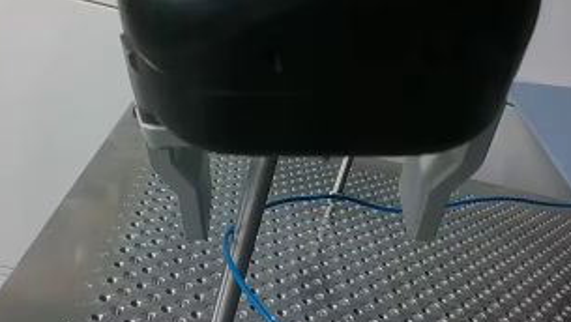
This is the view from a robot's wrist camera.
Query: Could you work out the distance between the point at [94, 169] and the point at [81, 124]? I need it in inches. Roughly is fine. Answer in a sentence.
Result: The distance from the point at [94, 169] to the point at [81, 124] is 29 inches.
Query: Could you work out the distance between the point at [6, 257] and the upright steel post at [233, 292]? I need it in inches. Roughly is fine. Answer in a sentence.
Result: The distance from the point at [6, 257] to the upright steel post at [233, 292] is 49 inches.
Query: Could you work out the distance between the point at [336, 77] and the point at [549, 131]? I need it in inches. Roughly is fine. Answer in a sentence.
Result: The distance from the point at [336, 77] to the point at [549, 131] is 45 inches.
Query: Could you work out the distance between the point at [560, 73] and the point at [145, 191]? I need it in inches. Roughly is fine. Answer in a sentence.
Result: The distance from the point at [560, 73] to the point at [145, 191] is 44 inches.
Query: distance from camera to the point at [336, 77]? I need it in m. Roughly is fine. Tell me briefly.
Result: The point at [336, 77] is at a depth of 0.08 metres.
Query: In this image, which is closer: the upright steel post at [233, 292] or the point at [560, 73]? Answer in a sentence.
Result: In this photo, of the upright steel post at [233, 292] and the point at [560, 73], the one closer to the camera is the upright steel post at [233, 292].
